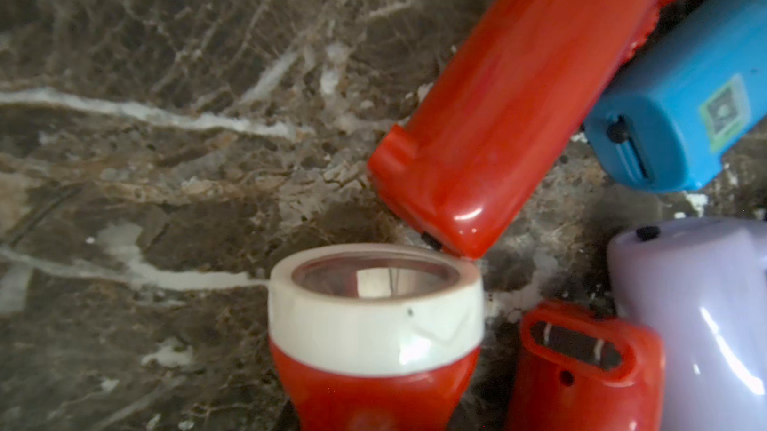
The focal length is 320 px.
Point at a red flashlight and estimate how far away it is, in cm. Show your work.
Location: (459, 167)
Edge pixels: (482, 18), (592, 105)
Apparent size = √((592 − 482)² + (105 − 18)²) = 140 px
True size ≈ 3.3 cm
Depth = focal length × true size / apparent size = 320 × 3.3 / 140 = 7.5 cm
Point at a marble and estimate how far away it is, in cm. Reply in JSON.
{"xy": [163, 99], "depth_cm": 8.6}
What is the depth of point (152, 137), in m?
0.086
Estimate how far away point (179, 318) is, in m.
0.090
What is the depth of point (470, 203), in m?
0.071
